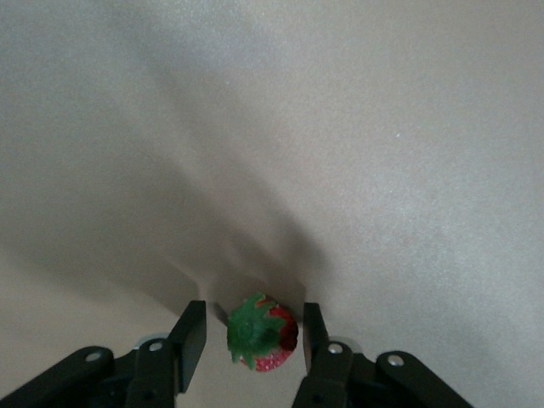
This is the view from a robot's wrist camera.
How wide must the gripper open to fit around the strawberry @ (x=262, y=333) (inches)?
Around 1.3 in
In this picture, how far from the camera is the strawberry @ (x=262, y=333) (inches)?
Around 5.6 in
